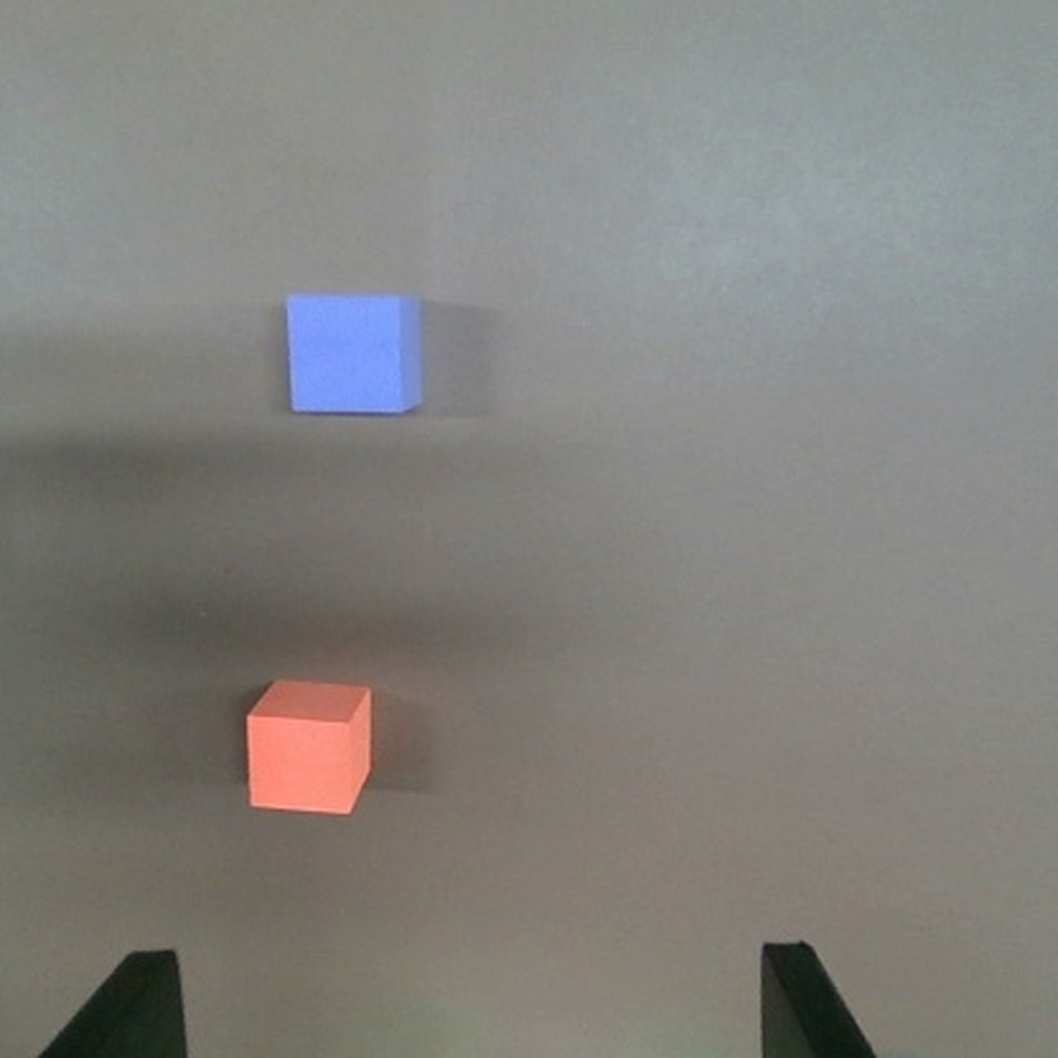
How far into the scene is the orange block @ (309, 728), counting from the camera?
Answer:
0.582 metres
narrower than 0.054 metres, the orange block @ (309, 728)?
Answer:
No
